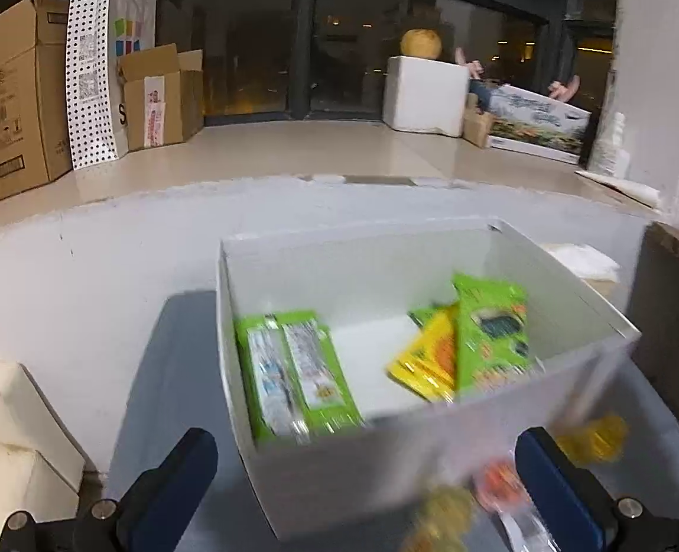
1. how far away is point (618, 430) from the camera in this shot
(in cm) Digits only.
22.8
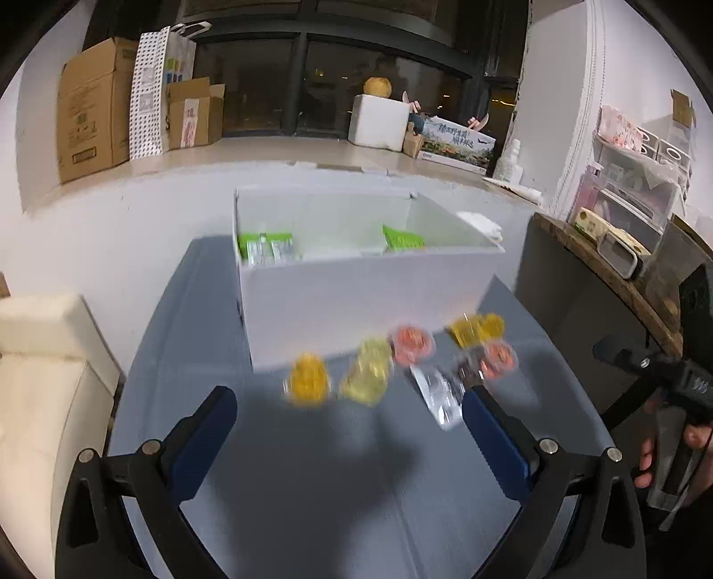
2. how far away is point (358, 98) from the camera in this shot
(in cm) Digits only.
68.8
